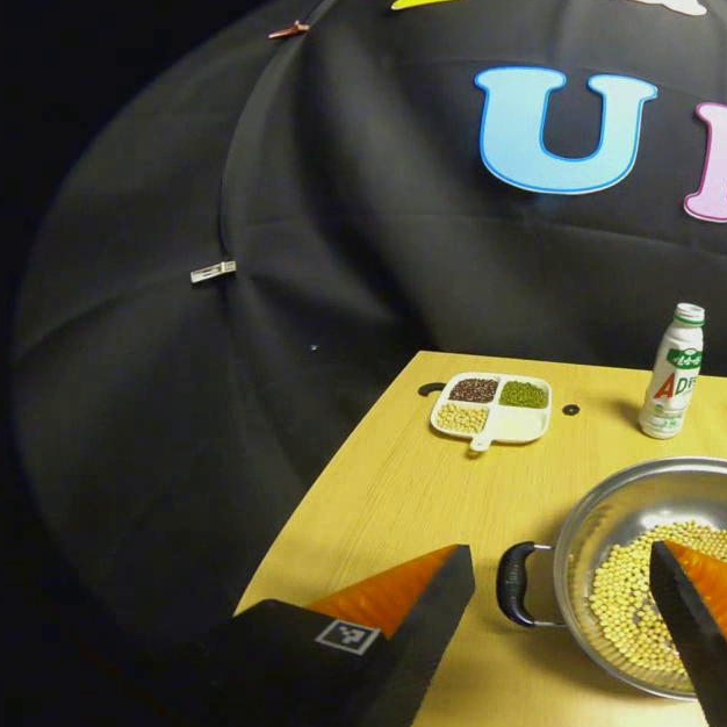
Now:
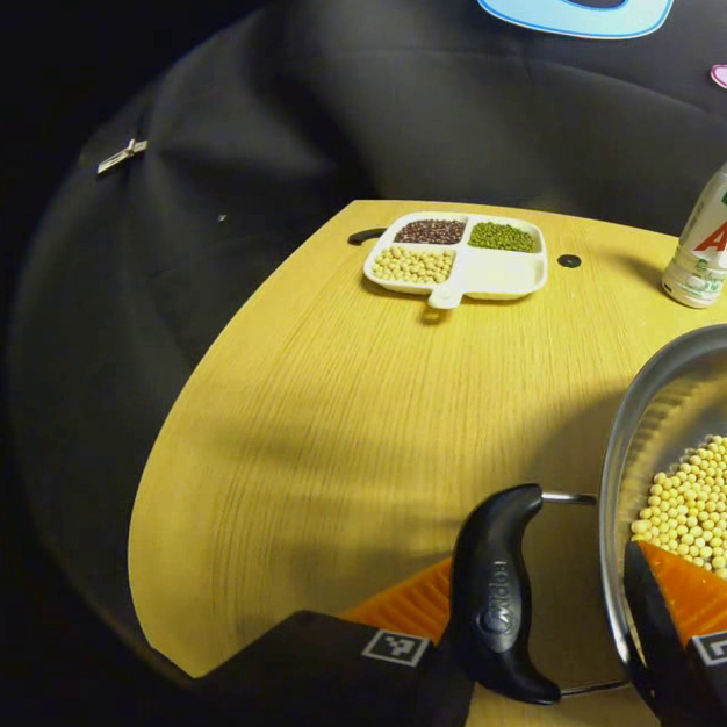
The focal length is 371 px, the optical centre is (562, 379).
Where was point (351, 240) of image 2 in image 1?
[420, 391]
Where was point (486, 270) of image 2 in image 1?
[508, 422]
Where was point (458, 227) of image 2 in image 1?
[493, 385]
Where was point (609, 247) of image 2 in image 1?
[604, 393]
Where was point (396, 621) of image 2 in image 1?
on the gripper
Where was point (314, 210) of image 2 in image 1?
[387, 351]
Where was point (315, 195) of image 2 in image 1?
[386, 338]
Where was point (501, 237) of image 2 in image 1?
[522, 394]
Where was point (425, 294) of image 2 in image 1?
[468, 439]
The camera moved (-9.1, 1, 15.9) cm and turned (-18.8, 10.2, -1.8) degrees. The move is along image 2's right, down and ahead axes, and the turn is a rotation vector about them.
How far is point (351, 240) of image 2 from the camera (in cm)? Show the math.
In image 1: (420, 391)
Lens distortion: too large to triangulate
Estimated depth ≈ 31.5 cm
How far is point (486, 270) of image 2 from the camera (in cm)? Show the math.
In image 1: (508, 422)
Lens distortion: too large to triangulate
Estimated depth ≈ 29.2 cm
